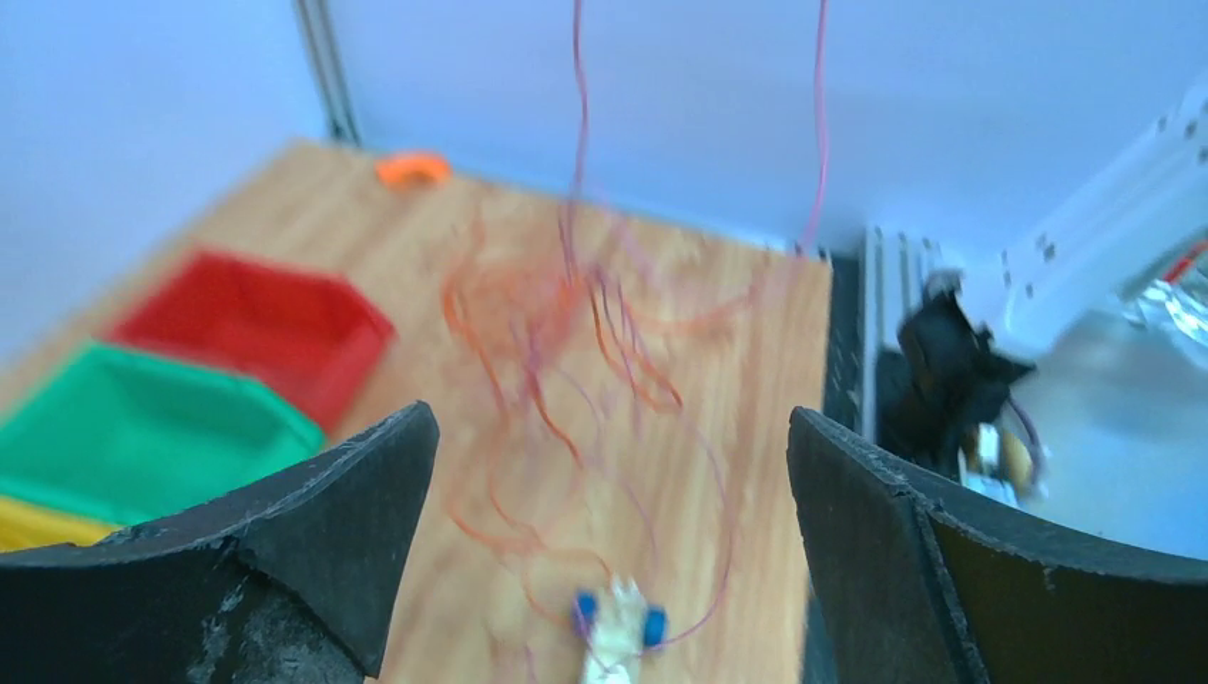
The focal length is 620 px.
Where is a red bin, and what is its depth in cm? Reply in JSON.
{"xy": [265, 321], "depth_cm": 57.9}
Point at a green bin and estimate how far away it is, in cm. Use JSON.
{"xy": [144, 433], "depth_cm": 49.5}
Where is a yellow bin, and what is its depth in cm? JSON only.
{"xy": [36, 526], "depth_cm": 36.8}
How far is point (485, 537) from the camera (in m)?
0.46
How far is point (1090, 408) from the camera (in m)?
0.59
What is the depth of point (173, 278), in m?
0.52
